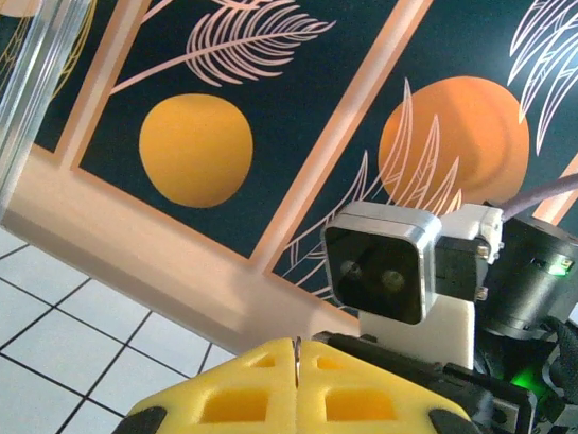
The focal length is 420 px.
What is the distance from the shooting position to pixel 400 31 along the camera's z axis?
0.593 meters

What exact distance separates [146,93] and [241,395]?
0.632m

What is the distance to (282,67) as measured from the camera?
2.009ft

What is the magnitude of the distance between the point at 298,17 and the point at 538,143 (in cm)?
40.3

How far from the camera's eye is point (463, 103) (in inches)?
24.24

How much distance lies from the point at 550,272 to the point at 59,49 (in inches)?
26.31

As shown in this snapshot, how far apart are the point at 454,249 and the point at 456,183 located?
53.5cm

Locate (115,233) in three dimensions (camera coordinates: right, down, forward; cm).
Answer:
(-28.4, 2.8, 68.3)

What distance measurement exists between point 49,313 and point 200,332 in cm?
22.9

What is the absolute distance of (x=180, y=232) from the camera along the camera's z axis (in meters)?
0.681

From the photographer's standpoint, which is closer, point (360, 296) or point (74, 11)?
point (360, 296)

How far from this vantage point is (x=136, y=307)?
1.994 feet

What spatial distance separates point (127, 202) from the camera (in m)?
0.671

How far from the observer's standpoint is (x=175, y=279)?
2.294 ft

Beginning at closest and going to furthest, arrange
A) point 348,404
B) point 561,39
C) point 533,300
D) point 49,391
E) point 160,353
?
point 348,404 → point 533,300 → point 49,391 → point 160,353 → point 561,39

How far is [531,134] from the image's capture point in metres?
0.624

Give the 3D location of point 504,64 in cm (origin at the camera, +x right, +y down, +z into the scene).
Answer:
(31.1, -22.1, 59.9)

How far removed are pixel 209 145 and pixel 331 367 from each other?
59.8 centimetres

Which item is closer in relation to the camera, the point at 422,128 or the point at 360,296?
the point at 360,296

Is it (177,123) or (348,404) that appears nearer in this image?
(348,404)

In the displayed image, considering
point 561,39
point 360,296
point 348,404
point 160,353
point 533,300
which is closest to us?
point 348,404

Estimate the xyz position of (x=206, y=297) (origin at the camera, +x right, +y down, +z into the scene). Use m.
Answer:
(-0.139, 0.135, 0.706)

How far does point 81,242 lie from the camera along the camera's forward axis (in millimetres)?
688
